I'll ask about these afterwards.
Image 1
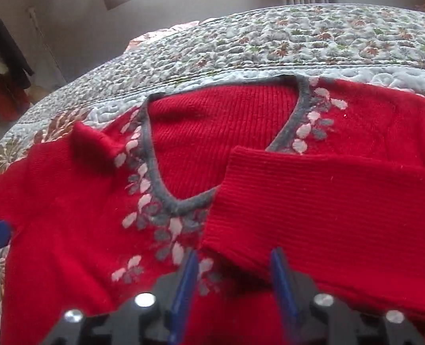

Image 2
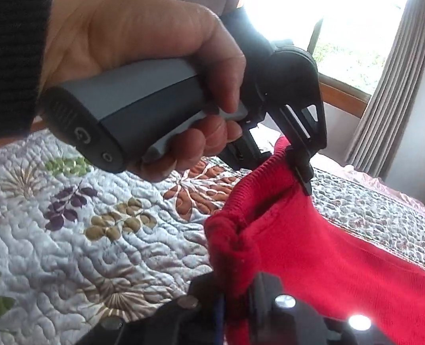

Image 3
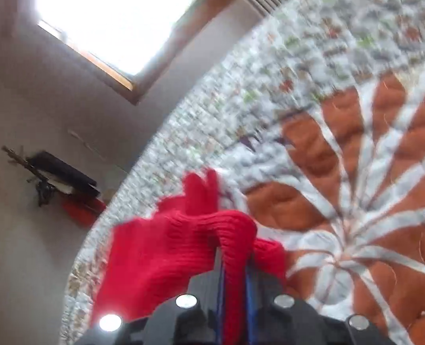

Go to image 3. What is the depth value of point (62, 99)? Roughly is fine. I'd say 232 cm.
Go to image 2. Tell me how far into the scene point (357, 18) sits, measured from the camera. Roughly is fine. Close to 145 cm.
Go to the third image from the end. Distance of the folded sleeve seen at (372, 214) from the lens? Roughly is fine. Estimated at 11 cm.
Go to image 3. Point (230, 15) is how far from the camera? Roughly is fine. It's roughly 148 cm from the lens.
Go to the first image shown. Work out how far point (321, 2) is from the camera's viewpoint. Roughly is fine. Around 118 cm.
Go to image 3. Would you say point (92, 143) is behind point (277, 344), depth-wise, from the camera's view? Yes.
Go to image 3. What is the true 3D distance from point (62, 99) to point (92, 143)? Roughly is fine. Somewhere around 68 cm.
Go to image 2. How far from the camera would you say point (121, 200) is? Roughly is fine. That's 31 cm.
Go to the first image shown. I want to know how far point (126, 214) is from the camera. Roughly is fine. Maybe 19 cm.
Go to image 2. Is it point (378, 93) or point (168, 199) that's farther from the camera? point (378, 93)
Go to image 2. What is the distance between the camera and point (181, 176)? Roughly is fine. I'd estimate 38 cm.
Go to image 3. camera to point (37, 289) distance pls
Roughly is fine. Looks like 173 cm.
